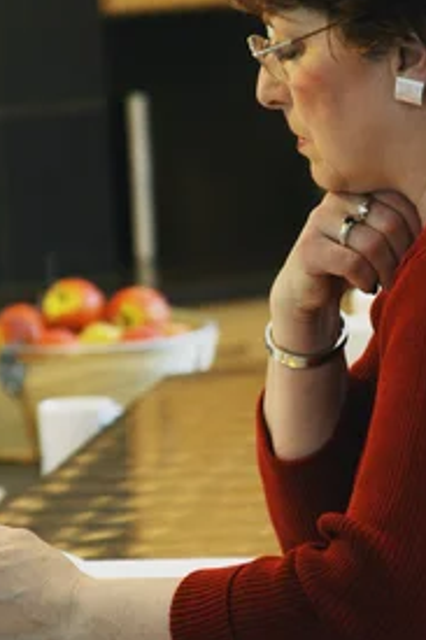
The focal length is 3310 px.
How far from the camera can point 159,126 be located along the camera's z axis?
7.54 meters

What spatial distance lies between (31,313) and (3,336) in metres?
0.07

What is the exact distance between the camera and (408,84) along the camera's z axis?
213cm

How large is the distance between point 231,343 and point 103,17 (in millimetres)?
911

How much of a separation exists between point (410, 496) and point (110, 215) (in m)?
5.10

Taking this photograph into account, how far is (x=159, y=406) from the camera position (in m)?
3.89

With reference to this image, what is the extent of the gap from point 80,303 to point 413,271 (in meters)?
2.44

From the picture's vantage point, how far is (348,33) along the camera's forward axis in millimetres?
2133

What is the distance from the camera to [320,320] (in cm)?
240

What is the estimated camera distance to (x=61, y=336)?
4.26 metres

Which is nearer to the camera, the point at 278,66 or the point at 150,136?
the point at 278,66

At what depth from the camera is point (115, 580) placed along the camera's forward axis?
6.99 ft

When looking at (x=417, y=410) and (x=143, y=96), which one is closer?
(x=417, y=410)

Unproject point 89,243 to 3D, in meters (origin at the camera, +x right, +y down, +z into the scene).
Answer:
(-0.26, -0.16, 6.96)

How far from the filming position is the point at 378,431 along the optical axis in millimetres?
1956

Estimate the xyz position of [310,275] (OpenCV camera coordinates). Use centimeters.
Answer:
(7, -3, 239)

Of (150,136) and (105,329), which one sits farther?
(150,136)

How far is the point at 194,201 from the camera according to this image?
24.9 feet

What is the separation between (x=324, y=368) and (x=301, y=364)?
2cm

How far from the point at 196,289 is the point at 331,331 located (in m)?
4.42

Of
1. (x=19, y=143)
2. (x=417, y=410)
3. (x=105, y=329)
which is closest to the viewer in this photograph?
(x=417, y=410)

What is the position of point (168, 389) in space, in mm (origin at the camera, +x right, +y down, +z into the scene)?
(-54, 86, 4068)

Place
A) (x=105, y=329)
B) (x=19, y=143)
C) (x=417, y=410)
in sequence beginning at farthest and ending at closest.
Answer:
1. (x=19, y=143)
2. (x=105, y=329)
3. (x=417, y=410)
